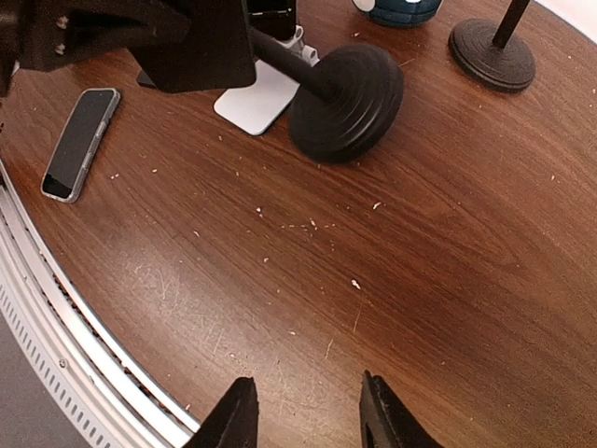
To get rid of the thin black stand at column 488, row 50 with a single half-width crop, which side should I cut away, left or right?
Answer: right
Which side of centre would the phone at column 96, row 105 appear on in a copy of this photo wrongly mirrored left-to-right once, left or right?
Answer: right
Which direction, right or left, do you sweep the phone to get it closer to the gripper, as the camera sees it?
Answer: right
